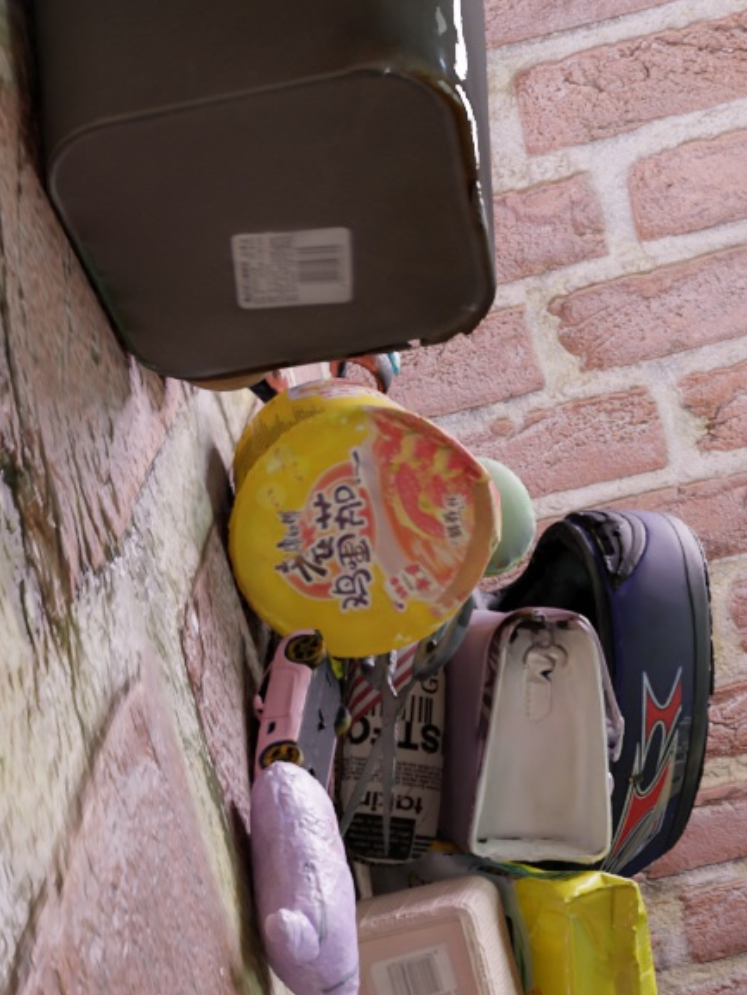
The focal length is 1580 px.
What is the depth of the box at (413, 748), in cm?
96.6
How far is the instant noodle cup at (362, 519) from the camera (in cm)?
85.2
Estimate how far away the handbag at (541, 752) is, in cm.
96.7
